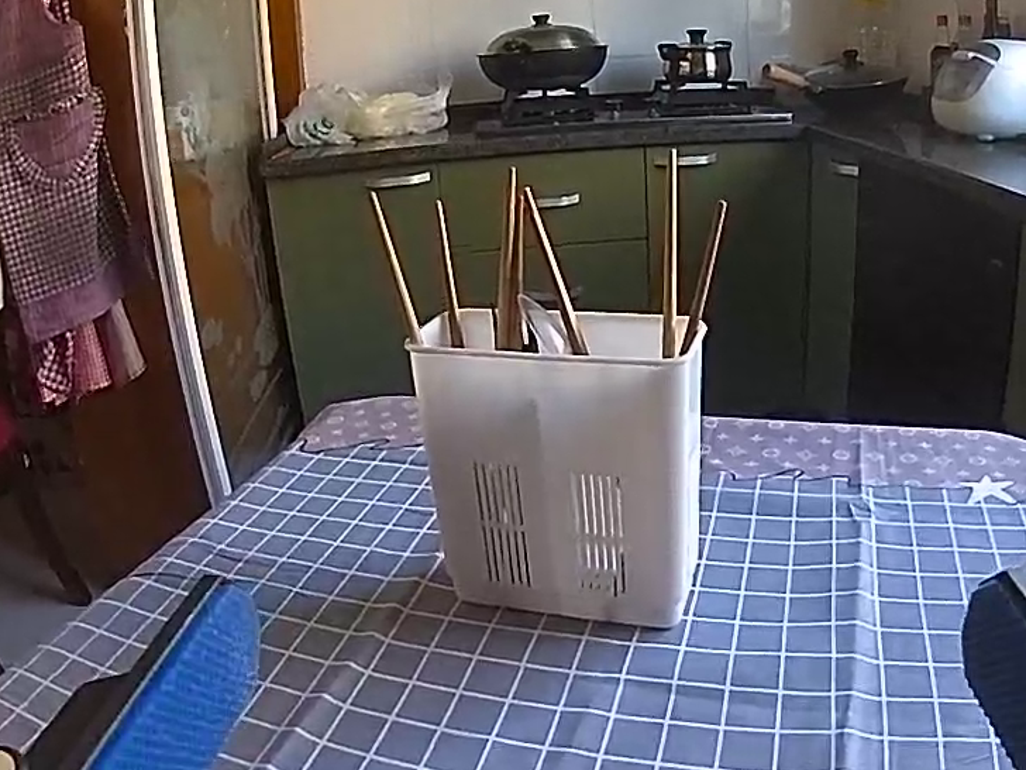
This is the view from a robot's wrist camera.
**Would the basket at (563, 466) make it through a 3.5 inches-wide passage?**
no

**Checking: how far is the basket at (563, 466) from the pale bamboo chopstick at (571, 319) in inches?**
My estimate is 3.1 inches.

